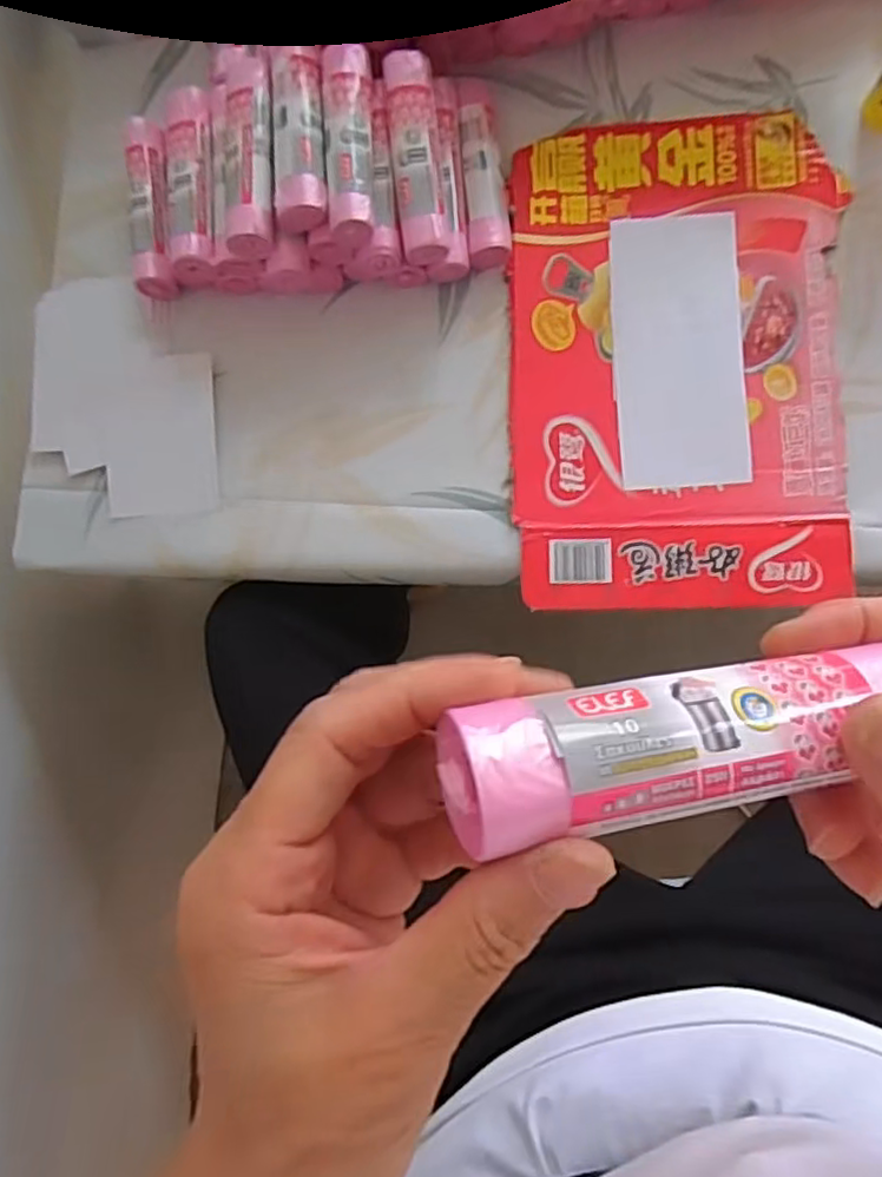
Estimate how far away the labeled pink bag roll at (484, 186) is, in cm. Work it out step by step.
Opposite edges: (477, 80), (491, 268)
True size ≈ 12.4 cm
Size in the image = √((491 - 477)² + (268 - 80)²) = 189 px
Focal length ≈ 730 px
Depth = focal length · true size / size in the image = 730 · 12.4 / 189 = 47.9 cm
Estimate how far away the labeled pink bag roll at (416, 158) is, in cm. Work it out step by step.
Opposite edges: (404, 49), (427, 265)
True size ≈ 13.4 cm
Size in the image = √((427 - 404)² + (265 - 49)²) = 217 px
Depth = focal length · true size / size in the image = 730 · 13.4 / 217 = 45.1 cm
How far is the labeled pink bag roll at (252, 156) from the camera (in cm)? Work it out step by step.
Opposite edges: (250, 54), (249, 260)
True size ≈ 12.5 cm
Size in the image = √((250 - 249)² + (260 - 54)²) = 206 px
Depth = focal length · true size / size in the image = 730 · 12.5 / 206 = 44.3 cm
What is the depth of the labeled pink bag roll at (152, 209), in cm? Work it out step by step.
Opposite edges: (137, 116), (157, 300)
True size ≈ 12.4 cm
Size in the image = √((157 - 137)² + (300 - 116)²) = 185 px
Depth = focal length · true size / size in the image = 730 · 12.4 / 185 = 48.9 cm
